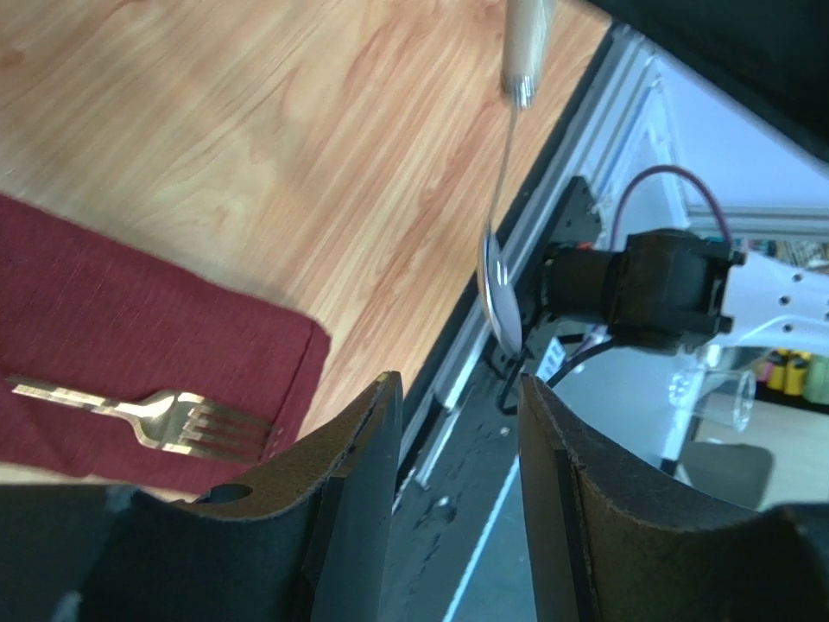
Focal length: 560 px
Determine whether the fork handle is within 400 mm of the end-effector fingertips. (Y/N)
Y
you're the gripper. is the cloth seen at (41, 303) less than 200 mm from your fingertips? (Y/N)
Y
